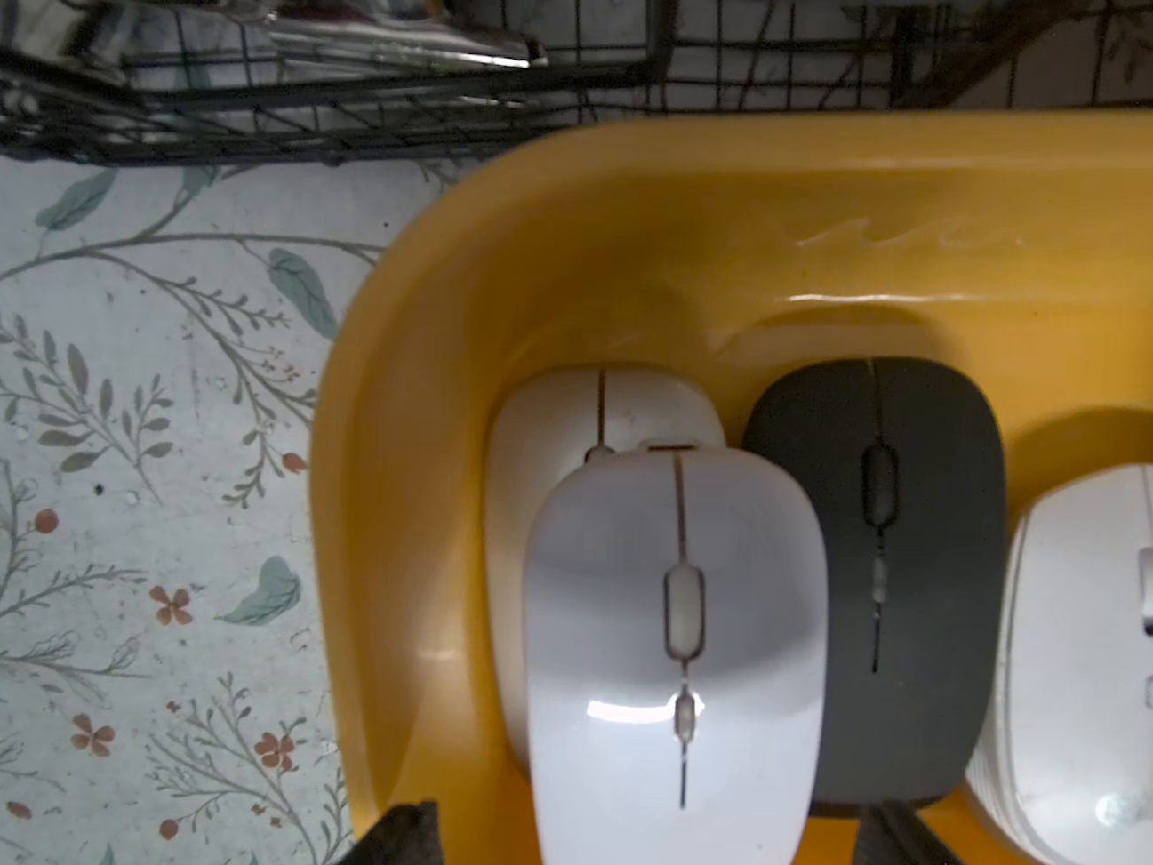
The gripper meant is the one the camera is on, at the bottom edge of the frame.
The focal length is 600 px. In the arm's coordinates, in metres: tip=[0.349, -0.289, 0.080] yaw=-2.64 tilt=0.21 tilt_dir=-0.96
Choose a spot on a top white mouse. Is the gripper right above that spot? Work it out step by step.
Top white mouse: pixel (674, 683)
Spot straight below the gripper: (640, 771)
Error right in the picture ≈ 0.006 m
Error up in the picture ≈ 0.017 m
Picture right, in the arm's axes = (cos(yaw), sin(yaw)) = (cos(-2.64), sin(-2.64)) = (-0.877, -0.481)
Picture up, in the arm's axes = (-sin(yaw), cos(yaw)) = (0.481, -0.877)
Move = error right × picture right + error up × picture up = 0.006 × (-0.877, -0.481) + 0.017 × (0.481, -0.877) = (0.003, -0.018) m
Goal = tip + move = (0.349, -0.289) + (0.003, -0.018) = (0.352, -0.307) m
Length of the move = √(0.003² + (-0.018)²) = 0.018 m
Lined up (within 0.02 m)? 0.018 < 0.02, so yes
